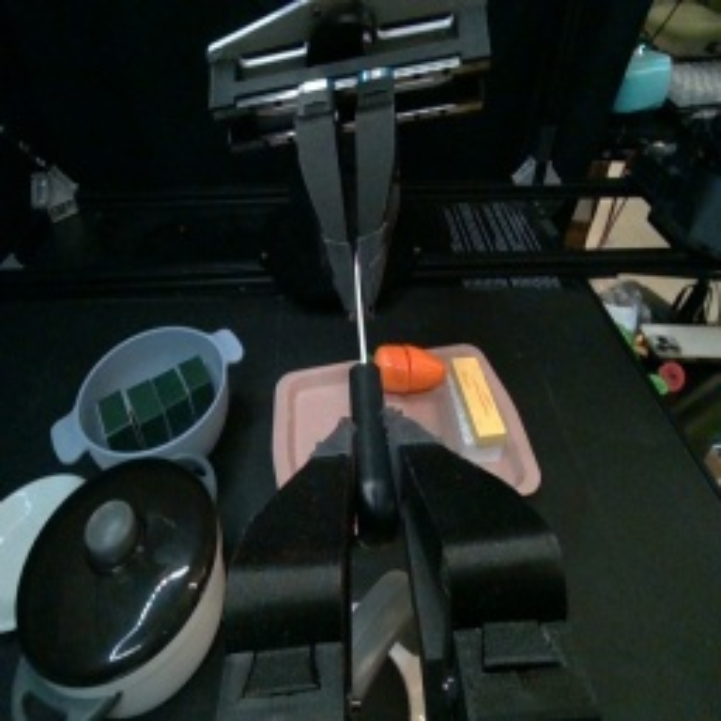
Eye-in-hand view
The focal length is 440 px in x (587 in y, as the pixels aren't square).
| distance camera to point x=322, y=632 | 7 centimetres |
| distance between point x=525, y=626 and point x=285, y=604 | 4 centimetres |
| measured depth of point x=525, y=626 | 7 centimetres |
| point x=322, y=632 to point x=257, y=640 dist | 1 centimetre |
| point x=477, y=584 distance to camera | 7 centimetres |
